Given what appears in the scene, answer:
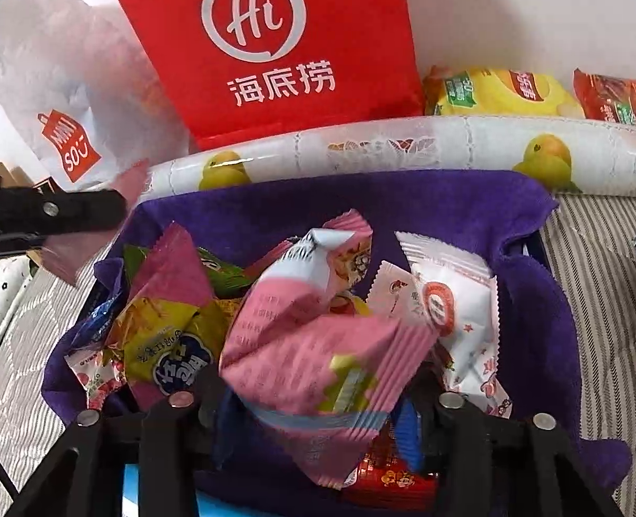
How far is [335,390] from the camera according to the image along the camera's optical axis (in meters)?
0.073

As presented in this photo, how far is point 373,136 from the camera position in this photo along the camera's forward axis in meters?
0.210

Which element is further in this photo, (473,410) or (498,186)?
(498,186)

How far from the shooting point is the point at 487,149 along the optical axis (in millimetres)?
188

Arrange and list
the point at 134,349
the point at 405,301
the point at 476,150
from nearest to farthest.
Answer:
the point at 134,349 → the point at 405,301 → the point at 476,150

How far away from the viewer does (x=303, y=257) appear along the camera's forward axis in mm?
94

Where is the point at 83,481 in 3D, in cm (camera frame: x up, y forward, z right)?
(-4.4, 4.0, -4.6)

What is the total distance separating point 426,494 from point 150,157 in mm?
370

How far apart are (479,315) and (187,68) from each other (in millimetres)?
287

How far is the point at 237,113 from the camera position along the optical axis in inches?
10.54

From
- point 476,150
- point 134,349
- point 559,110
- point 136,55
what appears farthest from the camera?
point 136,55

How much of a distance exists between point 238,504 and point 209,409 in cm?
6.1

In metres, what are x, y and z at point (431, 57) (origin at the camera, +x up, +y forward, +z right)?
(0.220, 0.292, 0.125)

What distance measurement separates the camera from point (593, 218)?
0.187 metres

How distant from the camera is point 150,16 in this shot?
0.616 feet

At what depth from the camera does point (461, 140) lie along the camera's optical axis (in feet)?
0.632

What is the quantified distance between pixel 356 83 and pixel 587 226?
213 millimetres

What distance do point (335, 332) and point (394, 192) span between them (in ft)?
0.526

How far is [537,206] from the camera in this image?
0.159 metres

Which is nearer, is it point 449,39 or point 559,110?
point 559,110

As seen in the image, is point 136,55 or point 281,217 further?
point 136,55

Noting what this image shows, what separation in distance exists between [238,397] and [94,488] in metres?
0.047

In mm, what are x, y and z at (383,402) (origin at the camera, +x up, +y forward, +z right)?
(-37, 76, 17)
